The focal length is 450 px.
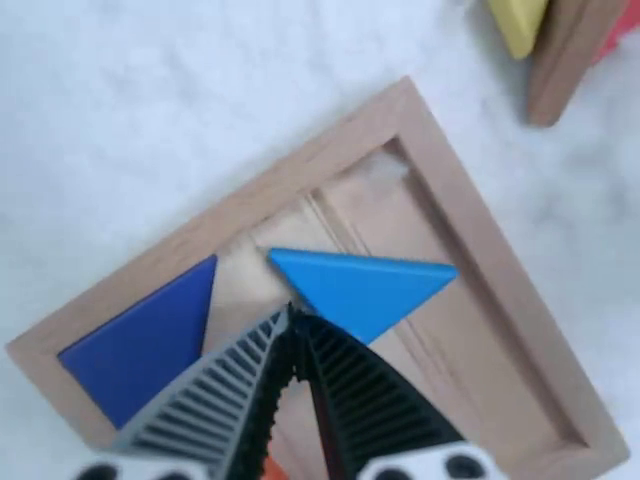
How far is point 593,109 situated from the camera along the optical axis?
0.345ft

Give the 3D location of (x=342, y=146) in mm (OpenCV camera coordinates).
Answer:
(7, -19, 99)

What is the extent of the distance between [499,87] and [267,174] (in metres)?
0.056

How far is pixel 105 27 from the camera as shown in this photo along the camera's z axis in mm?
99

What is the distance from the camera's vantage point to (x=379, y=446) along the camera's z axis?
0.279 feet

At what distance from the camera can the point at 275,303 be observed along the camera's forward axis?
11.5 centimetres

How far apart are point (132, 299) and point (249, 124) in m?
0.050

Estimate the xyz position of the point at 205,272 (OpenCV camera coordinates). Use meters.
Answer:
(-0.025, 0.009, 0.108)

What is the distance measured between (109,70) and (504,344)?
0.376ft

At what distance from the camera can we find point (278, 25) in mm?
101

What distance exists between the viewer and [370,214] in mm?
109

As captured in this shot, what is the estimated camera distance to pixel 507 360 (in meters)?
0.117

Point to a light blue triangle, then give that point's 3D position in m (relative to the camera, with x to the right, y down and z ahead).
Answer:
(364, 284), at (0.013, 0.012, 0.110)

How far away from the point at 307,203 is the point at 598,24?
0.231ft

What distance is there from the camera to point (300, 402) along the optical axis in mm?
123
